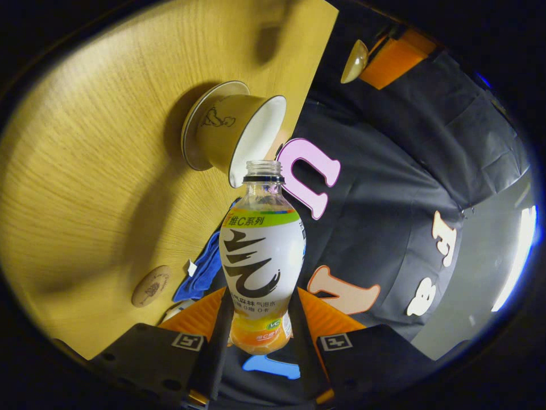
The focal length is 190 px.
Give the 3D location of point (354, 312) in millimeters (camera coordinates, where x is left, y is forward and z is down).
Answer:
(-336, 560, 488)

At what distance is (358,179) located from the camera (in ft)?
2.297

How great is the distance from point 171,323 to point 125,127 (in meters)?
0.124

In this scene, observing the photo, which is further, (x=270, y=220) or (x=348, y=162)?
(x=348, y=162)

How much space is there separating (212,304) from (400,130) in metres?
1.029

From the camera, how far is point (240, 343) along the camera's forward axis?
4.34 inches

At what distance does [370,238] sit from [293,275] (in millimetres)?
695

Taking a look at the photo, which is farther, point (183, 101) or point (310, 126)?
point (310, 126)

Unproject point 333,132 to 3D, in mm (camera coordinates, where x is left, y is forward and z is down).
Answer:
(-273, 731, -371)

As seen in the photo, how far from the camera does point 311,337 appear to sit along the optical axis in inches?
2.66

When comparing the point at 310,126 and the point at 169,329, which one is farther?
the point at 310,126

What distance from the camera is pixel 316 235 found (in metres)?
0.693

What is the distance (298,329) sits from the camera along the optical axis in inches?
3.08

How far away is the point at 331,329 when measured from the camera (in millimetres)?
72

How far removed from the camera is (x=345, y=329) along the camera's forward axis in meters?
0.070

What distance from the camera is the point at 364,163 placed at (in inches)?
27.56

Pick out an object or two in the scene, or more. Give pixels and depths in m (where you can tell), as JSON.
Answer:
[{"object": "bottle", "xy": [263, 262], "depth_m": 0.092}, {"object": "bench", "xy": [98, 188]}, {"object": "towel", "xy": [200, 270]}, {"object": "lid", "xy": [355, 62]}, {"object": "round coaster", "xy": [151, 286]}, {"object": "teacup", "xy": [234, 140]}]

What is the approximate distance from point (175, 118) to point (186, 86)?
2.6 cm
